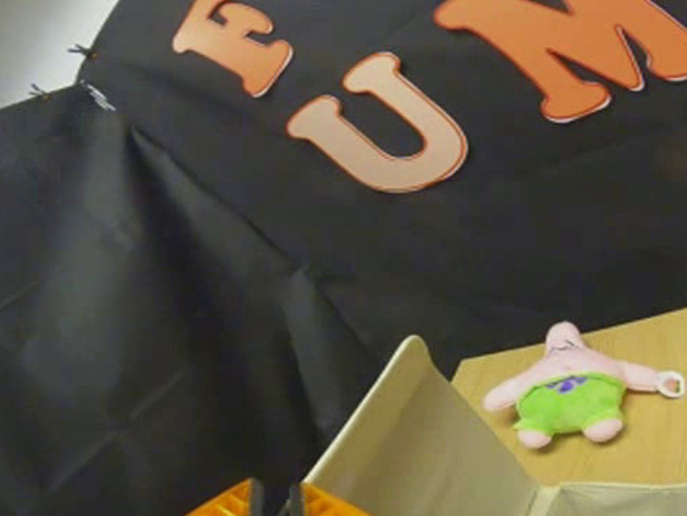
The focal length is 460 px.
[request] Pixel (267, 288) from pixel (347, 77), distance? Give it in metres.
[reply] Just about 0.544 m.
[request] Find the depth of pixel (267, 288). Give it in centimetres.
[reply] 101.9 cm, roughly.
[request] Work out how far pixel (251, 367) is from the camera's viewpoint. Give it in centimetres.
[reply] Roughly 95.9 cm from the viewpoint.
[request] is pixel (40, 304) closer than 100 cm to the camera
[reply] yes
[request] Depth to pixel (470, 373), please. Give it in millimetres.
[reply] Approximately 782 mm.
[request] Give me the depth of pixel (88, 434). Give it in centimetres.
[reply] It's about 67.4 cm away.
